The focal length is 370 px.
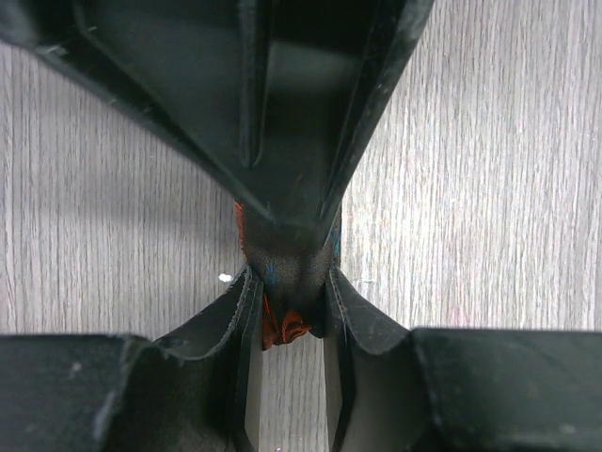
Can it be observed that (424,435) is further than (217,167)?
No

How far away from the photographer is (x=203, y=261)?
15.6 centimetres

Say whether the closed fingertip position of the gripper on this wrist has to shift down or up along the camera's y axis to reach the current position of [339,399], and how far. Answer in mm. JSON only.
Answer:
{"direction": "down", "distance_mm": 21}

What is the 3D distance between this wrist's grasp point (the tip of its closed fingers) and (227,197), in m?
0.042

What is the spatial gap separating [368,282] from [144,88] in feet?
0.379

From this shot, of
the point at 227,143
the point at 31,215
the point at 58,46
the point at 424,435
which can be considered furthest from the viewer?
the point at 31,215

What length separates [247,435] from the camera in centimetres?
8.9

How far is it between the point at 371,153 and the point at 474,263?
0.215ft

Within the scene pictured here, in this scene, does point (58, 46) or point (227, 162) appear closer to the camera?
point (58, 46)

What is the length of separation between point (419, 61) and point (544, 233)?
92 millimetres

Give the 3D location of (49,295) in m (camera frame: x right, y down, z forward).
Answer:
(-0.107, 0.028, 0.154)

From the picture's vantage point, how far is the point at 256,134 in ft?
0.266

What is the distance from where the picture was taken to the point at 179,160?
0.154 meters

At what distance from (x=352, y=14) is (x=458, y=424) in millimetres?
60

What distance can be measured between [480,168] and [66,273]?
0.597 ft

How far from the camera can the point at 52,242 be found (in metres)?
0.154

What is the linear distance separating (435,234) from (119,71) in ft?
0.433

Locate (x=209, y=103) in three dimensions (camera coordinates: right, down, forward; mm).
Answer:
(-20, -27, 79)

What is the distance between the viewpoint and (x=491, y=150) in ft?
0.519

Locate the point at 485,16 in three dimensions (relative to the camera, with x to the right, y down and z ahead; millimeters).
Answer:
(79, -90, 156)

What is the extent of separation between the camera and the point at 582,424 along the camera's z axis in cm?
2.9

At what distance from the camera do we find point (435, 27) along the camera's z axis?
15.6 cm

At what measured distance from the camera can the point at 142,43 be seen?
0.232 feet

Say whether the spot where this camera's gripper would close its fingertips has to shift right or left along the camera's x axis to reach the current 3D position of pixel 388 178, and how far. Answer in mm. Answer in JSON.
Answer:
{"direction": "right", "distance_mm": 40}

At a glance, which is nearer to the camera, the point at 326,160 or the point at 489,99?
the point at 326,160

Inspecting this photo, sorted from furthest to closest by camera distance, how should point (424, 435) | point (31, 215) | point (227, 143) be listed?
point (31, 215), point (227, 143), point (424, 435)

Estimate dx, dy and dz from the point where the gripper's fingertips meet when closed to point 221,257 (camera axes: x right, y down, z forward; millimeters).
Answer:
(-31, -6, 7)
